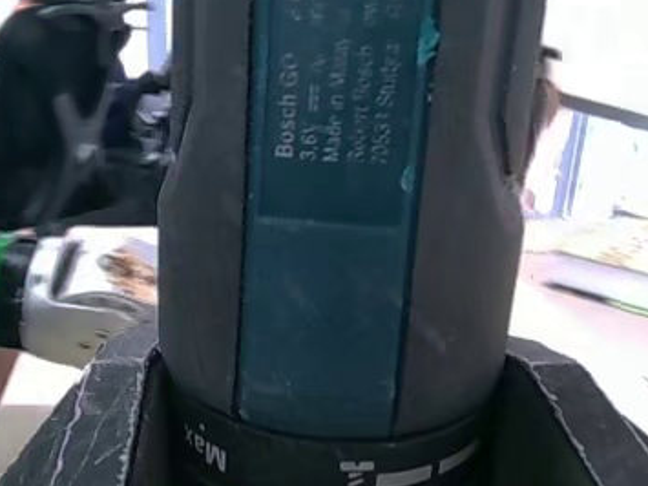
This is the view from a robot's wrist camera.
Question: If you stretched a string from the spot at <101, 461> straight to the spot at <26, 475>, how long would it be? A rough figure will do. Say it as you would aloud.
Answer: Seven millimetres.

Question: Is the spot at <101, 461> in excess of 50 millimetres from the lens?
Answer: Yep.

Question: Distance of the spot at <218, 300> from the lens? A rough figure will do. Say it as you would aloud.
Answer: Sixty-eight millimetres.

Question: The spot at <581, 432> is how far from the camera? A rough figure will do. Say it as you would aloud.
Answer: Sixty-seven millimetres.

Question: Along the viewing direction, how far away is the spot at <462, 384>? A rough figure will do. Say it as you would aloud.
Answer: Seventy-two millimetres.

